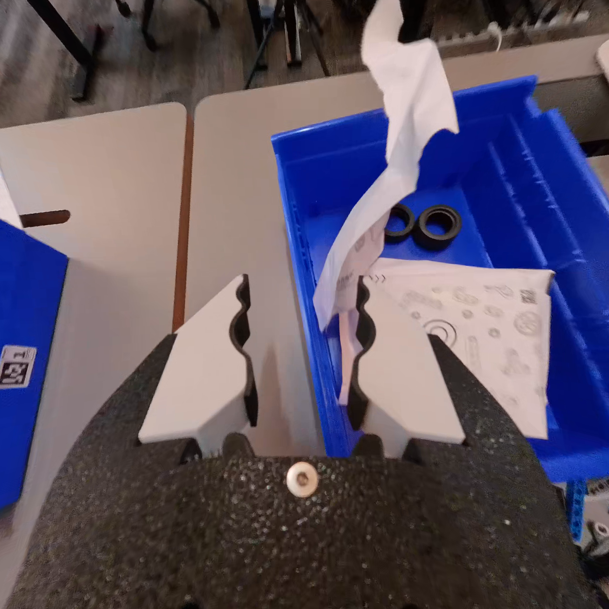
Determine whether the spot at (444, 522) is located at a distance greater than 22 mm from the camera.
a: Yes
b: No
a
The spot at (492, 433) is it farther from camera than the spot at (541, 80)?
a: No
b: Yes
a
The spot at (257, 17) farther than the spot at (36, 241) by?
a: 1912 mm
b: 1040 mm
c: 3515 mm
b
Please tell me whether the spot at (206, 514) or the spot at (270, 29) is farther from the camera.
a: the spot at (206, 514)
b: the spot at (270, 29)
b
